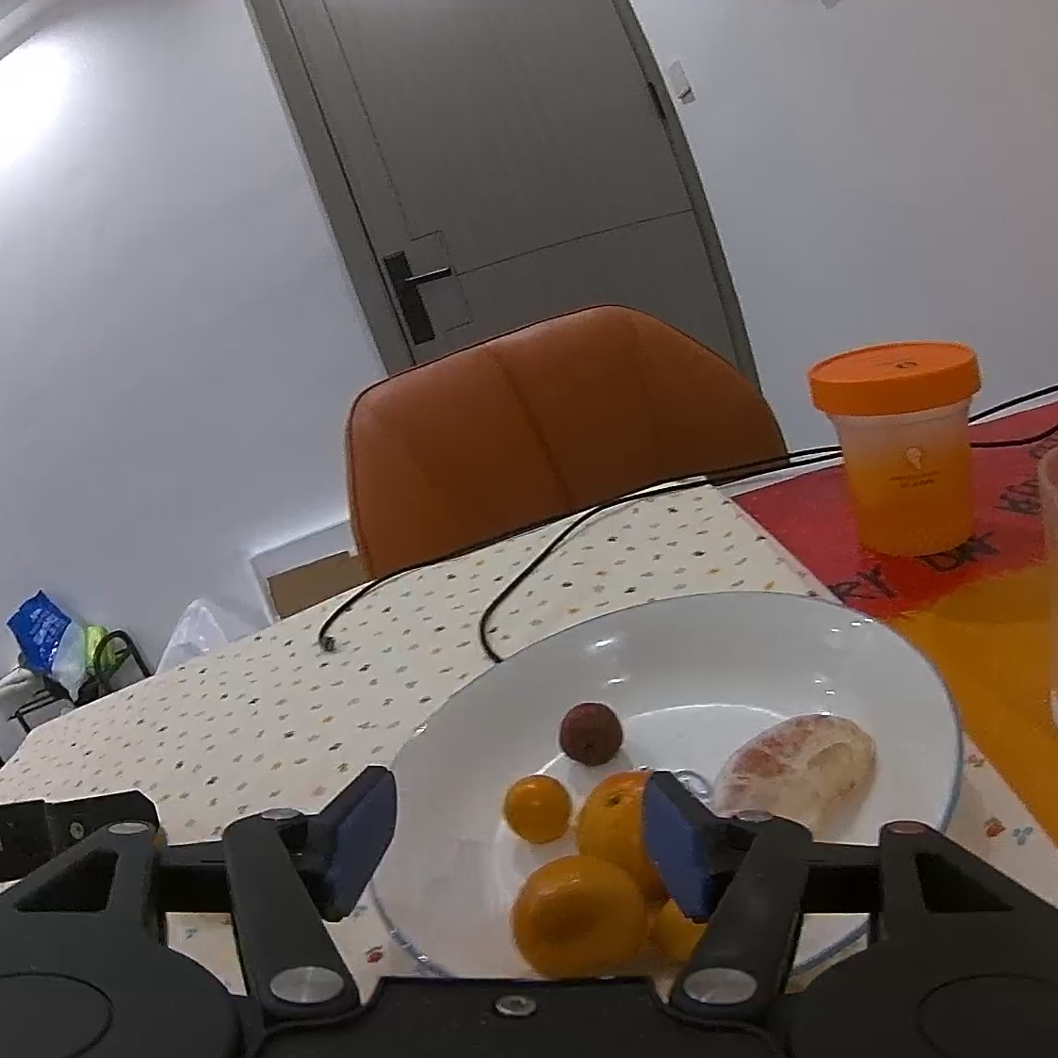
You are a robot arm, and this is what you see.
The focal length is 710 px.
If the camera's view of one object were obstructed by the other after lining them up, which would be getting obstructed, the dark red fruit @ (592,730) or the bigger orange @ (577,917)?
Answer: The dark red fruit.
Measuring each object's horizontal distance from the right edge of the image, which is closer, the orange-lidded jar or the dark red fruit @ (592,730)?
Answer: The orange-lidded jar.
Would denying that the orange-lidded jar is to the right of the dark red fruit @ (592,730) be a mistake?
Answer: Yes.
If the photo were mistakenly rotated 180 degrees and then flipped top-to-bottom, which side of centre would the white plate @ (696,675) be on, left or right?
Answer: Left.
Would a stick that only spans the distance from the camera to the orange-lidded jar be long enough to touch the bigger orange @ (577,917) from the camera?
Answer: Yes.
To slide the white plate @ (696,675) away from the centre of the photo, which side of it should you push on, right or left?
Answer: Left.
